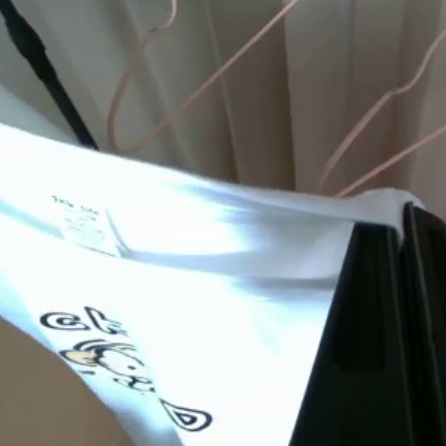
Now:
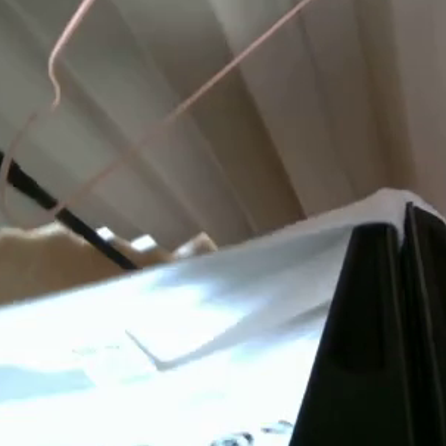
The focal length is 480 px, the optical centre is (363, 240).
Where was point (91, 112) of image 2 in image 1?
[122, 29]
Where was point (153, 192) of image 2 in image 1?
[154, 126]
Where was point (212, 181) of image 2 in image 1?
[216, 132]
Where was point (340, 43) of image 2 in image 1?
[381, 37]
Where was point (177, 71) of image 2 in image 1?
[221, 14]
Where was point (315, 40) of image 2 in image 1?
[360, 27]
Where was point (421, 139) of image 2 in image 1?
[426, 149]
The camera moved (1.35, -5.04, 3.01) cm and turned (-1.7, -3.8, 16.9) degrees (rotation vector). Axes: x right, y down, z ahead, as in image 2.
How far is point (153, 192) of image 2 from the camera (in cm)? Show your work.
In image 1: (154, 126)
Lens distortion: small
With the camera's turn undone = (154, 126) rotated by (1.7, 3.8, -16.9) degrees = (164, 174)
Disparity in y = 174 - 192 = -18 px
Pixels from centre = 174 - 240 = -66 px
Depth = (focal length × move down - pixels from centre × move ahead) / disparity = (480 × (-5.04) - (-66) × 3.01) / (-18) = (-2419.2 - (-198.66)) / (-18) = -2220.54 / (-18) = 123.4 cm
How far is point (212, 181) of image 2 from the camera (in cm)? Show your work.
In image 1: (216, 132)
Lens distortion: small
With the camera's turn undone = (216, 132) rotated by (1.7, 3.8, -16.9) degrees = (222, 162)
Disparity in y = 162 - 181 = -19 px
Pixels from centre = 162 - 240 = -78 px
Depth = (focal length × move down - pixels from centre × move ahead) / disparity = (480 × (-5.04) - (-78) × 3.01) / (-19) = (-2419.2 - (-234.78)) / (-19) = -2184.42 / (-19) = 115.0 cm
